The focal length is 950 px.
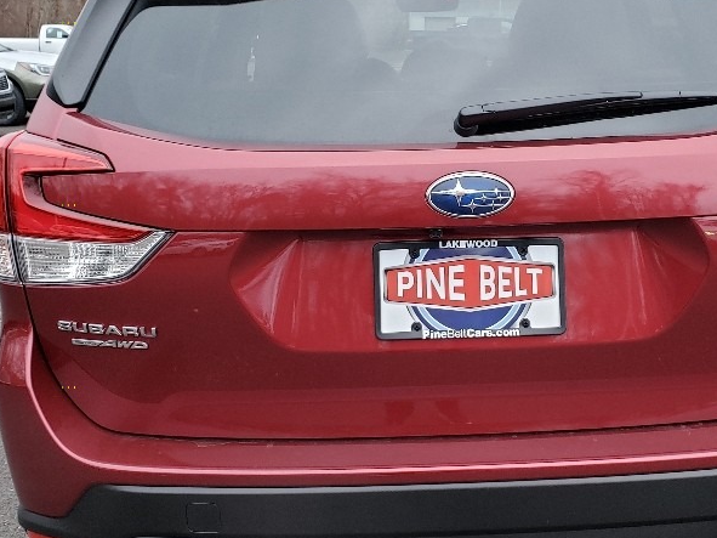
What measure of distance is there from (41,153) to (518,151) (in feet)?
2.89

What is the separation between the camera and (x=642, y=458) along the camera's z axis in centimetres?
174

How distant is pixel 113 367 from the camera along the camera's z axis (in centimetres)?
184

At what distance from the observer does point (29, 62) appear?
15445mm

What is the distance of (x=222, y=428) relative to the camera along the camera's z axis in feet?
5.97

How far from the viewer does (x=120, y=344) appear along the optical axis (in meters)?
1.82

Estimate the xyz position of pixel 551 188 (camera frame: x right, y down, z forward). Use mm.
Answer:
(343, -142, 1664)

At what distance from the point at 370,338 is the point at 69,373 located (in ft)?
1.95

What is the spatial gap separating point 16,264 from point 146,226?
29 centimetres

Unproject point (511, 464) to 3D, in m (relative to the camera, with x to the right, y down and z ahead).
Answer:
(0.28, 0.36, 1.75)

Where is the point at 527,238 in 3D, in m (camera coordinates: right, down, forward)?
(0.31, -0.05, 1.70)

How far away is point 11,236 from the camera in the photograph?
72.6 inches

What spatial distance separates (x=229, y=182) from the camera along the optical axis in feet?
5.65

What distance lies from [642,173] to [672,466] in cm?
55

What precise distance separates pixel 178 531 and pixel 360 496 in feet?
1.15

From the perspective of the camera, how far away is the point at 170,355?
1805mm

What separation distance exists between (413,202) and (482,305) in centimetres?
23

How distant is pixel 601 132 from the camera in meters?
1.72
